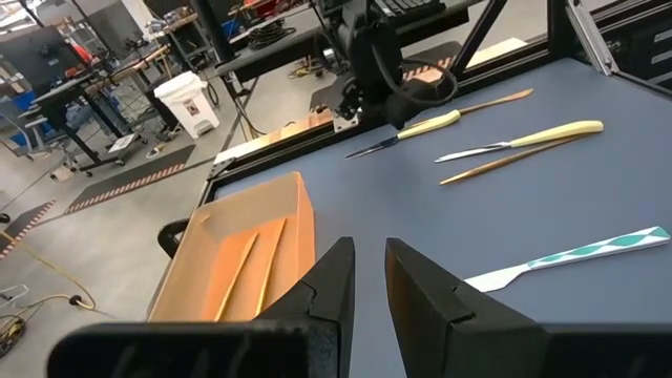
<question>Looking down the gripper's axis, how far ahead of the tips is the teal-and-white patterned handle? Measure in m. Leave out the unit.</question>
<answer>0.176</answer>
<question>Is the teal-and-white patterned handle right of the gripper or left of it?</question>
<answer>right</answer>
